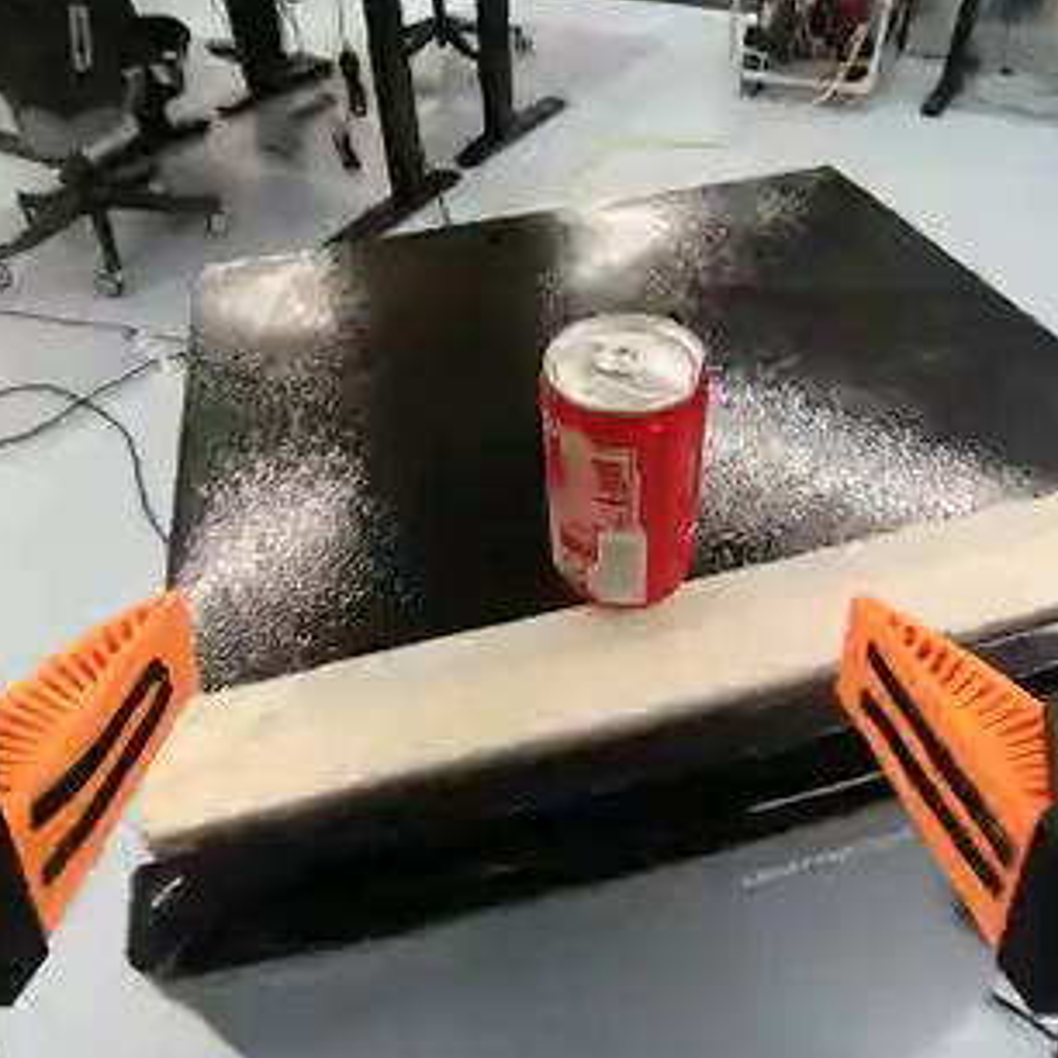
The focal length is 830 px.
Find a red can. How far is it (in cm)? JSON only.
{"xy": [624, 371], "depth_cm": 27.6}
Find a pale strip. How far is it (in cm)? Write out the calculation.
Position in the image: (561, 679)
Edges: (665, 603), (693, 713)
Size in the image = √((693 − 665)² + (713 − 603)²) = 114 px
Physical size ≈ 4.4 cm
Depth = focal length × physical size / size in the image = 830 × 4.4 / 114 = 32.0 cm
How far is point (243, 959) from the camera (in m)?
0.260
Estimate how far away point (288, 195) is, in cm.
249.6
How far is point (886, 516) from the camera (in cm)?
36.0
